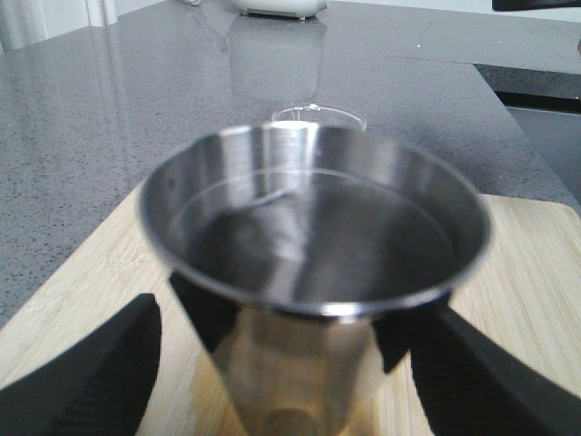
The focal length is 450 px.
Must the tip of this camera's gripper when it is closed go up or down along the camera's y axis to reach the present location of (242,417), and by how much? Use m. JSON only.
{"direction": "down", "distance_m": 0.032}

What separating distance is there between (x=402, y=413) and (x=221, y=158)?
0.109m

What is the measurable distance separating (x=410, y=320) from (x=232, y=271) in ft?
0.185

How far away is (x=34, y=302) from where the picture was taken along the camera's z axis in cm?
19.1

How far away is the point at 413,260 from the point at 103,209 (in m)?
0.222

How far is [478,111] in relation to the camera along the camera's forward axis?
0.505 metres

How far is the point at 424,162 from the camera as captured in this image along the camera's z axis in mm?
133

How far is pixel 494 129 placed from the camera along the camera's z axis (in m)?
0.458

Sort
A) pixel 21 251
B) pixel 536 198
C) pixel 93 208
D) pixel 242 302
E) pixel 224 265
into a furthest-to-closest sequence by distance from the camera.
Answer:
pixel 536 198, pixel 93 208, pixel 21 251, pixel 224 265, pixel 242 302

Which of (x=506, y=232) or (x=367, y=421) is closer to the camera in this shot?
(x=367, y=421)

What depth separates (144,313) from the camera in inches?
3.87

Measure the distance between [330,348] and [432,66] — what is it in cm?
64.8

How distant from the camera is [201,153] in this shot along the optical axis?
131 millimetres

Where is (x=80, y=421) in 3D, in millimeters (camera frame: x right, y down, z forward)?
(-33, 35, 71)

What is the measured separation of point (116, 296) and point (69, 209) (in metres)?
0.114

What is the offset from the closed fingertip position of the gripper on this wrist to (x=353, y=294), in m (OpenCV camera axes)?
(0.019, -0.005, 0.016)

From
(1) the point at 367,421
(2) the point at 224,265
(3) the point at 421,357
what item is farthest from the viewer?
(1) the point at 367,421

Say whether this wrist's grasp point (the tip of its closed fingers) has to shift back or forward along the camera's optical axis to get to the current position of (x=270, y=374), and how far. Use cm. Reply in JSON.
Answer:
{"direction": "back", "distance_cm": 1.9}

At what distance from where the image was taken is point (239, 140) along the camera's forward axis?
13.9cm

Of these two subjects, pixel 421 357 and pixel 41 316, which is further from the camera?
pixel 41 316

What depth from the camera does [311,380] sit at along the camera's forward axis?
0.323 ft

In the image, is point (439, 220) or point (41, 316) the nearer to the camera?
point (439, 220)

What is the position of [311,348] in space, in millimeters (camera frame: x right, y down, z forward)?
(4, 29, 88)

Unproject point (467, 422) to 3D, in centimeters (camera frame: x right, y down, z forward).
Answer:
(3.4, 4.3, 8.7)

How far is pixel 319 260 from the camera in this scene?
140 mm

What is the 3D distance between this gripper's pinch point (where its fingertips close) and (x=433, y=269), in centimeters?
4.3

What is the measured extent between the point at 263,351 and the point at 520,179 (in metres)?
0.338
